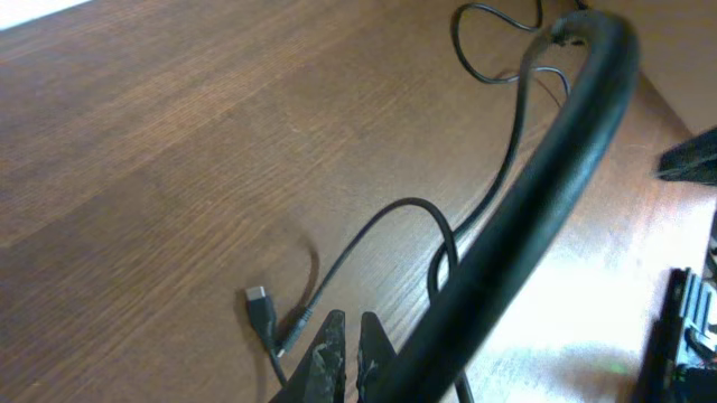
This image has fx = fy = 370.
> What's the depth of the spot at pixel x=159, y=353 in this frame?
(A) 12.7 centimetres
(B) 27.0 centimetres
(B) 27.0 centimetres
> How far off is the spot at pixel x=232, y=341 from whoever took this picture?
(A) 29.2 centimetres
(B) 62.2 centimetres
(A) 29.2 centimetres
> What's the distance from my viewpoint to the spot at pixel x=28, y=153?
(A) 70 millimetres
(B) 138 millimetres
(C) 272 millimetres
(C) 272 millimetres
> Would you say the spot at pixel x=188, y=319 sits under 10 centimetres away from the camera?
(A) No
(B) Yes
(A) No
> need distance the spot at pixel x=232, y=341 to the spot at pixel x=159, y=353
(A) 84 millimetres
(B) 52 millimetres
(B) 52 millimetres
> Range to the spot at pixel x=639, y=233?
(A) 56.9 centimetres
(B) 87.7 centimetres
(A) 56.9 centimetres
